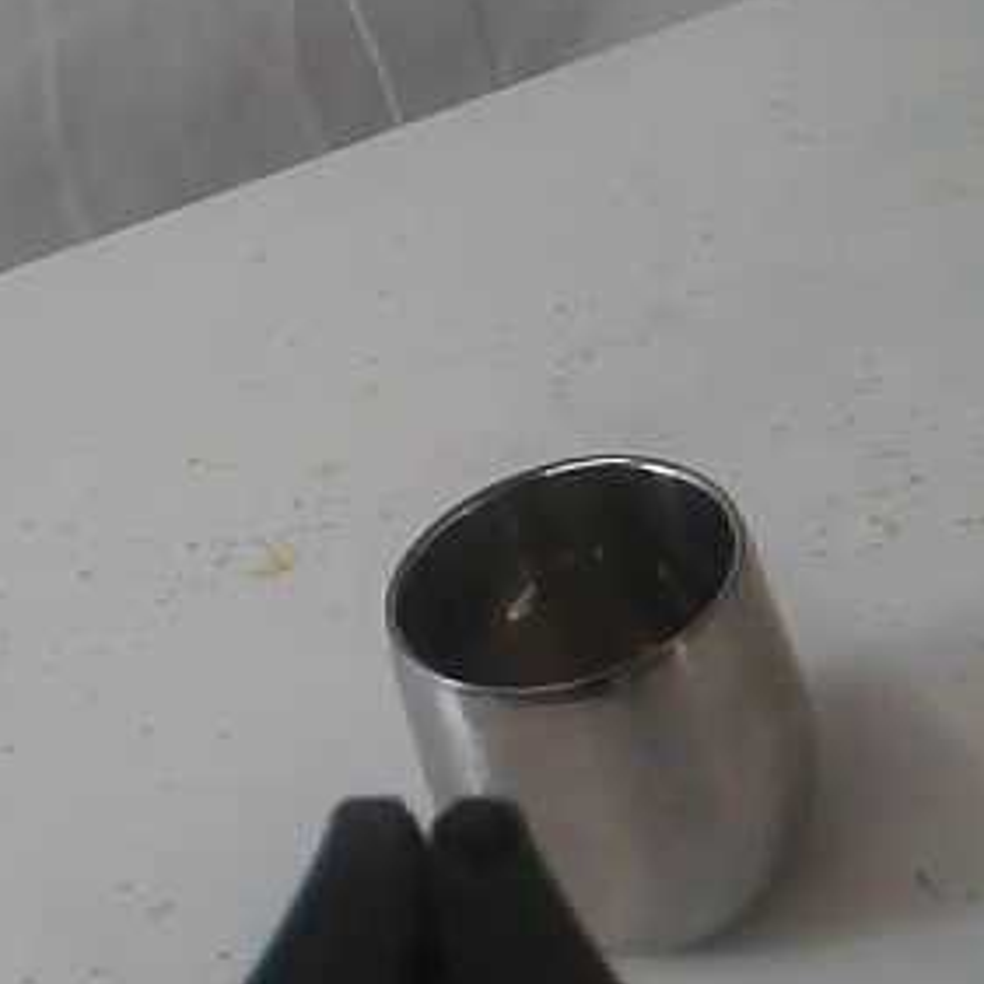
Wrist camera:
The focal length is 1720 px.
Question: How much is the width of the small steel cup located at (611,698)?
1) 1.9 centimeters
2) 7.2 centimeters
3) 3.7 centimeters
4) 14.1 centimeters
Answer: 2) 7.2 centimeters

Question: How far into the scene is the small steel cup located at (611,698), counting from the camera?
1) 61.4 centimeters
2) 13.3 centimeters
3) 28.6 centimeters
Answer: 3) 28.6 centimeters

